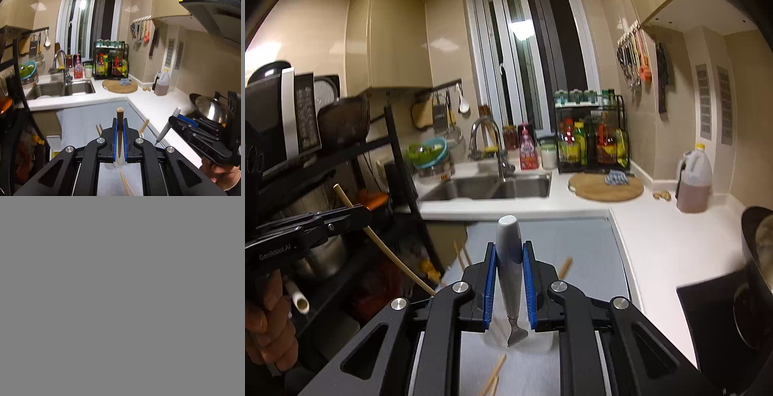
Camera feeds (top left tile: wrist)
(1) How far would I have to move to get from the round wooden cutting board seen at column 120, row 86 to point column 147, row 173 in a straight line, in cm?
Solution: Around 89.9 cm.
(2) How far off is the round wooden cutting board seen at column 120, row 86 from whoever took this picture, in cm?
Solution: Around 93.3 cm.
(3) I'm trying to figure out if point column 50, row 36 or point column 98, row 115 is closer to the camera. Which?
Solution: Point column 98, row 115.
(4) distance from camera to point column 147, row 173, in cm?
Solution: Around 4.7 cm.
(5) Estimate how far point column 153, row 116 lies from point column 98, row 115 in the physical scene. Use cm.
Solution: Around 36.1 cm.
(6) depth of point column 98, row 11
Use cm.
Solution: Around 88.8 cm.
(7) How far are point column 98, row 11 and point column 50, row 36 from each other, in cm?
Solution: Around 66.0 cm.
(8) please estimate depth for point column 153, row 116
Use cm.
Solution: Around 61.6 cm.
